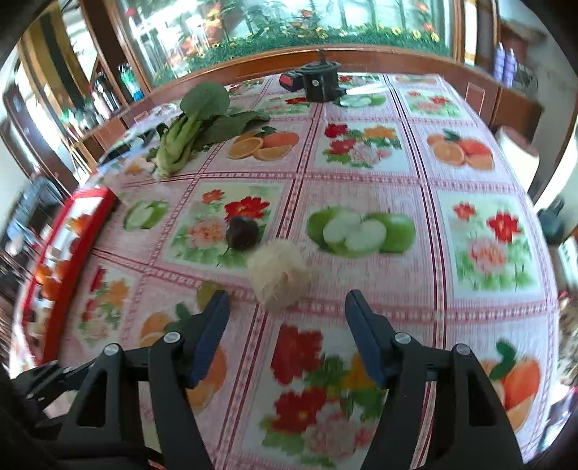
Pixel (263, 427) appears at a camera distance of 3.9in.
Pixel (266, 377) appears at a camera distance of 4.7in.
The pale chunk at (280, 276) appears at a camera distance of 5.3in.
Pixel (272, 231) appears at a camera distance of 7.1in.
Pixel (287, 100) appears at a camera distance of 12.9in.
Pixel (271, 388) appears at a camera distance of 4.5in.
